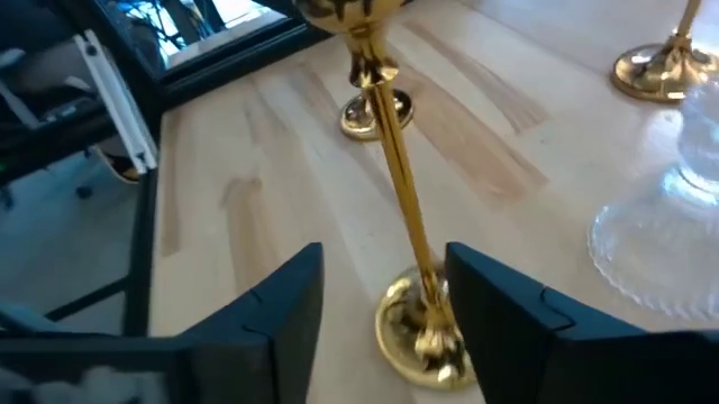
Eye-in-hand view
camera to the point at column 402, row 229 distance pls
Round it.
Somewhere near 23 centimeters.
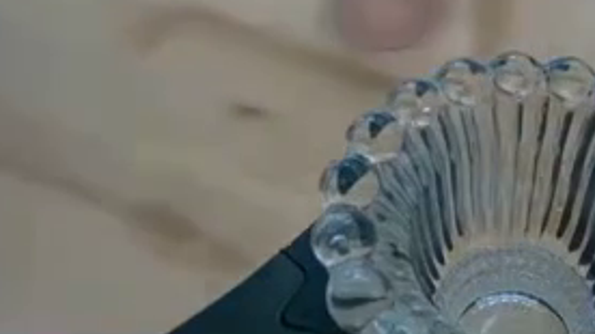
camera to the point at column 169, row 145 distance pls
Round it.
Somewhere near 37 centimeters.
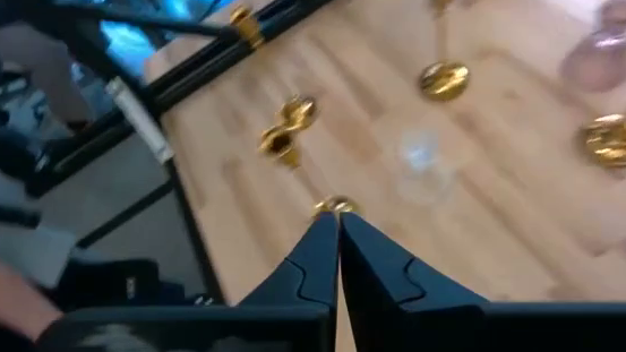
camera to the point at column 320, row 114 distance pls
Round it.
Somewhere near 55 centimeters.
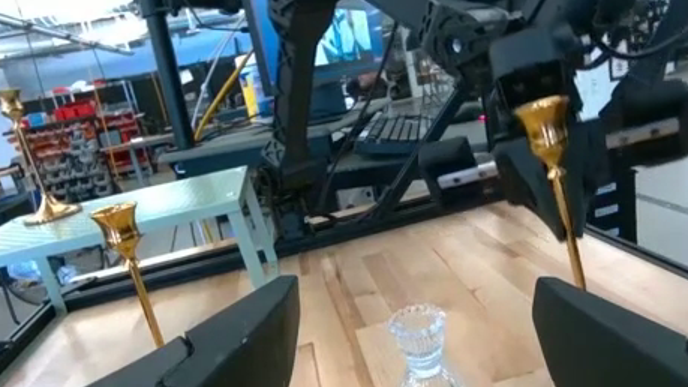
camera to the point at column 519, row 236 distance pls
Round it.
Somewhere near 62 centimeters.
